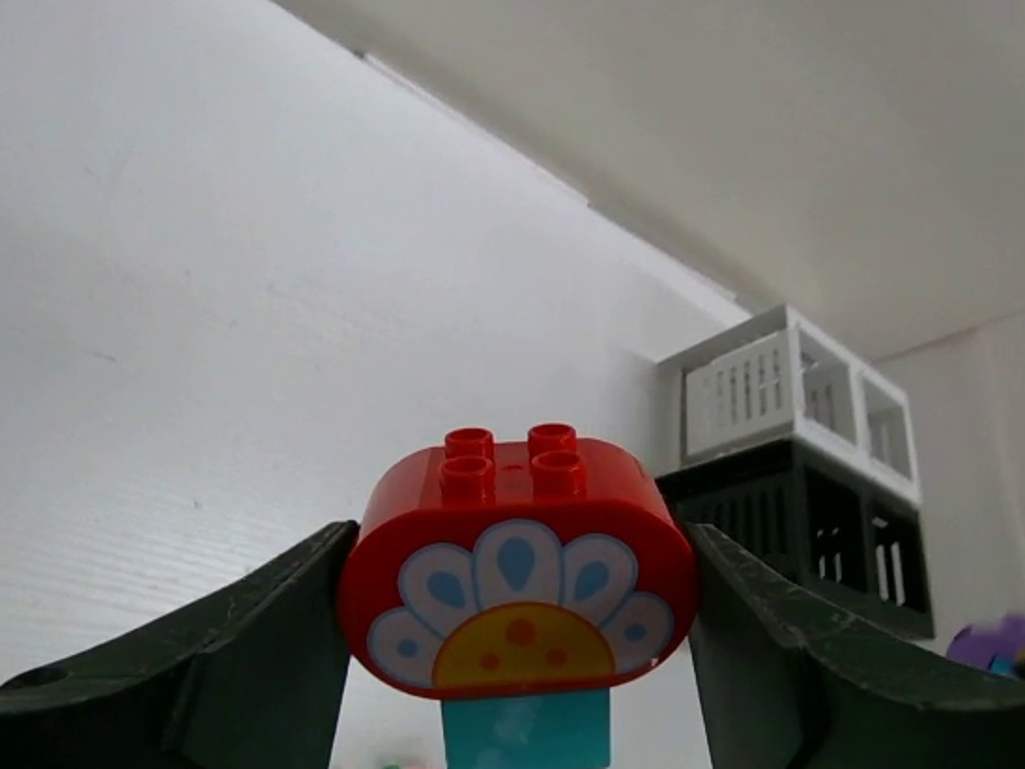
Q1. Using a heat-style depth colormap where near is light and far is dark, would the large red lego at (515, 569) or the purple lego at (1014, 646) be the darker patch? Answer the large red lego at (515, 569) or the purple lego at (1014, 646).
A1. the purple lego

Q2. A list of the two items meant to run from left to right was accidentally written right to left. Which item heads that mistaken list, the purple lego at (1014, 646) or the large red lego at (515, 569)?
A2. the purple lego

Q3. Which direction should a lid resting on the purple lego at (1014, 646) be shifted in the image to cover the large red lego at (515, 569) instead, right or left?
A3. left

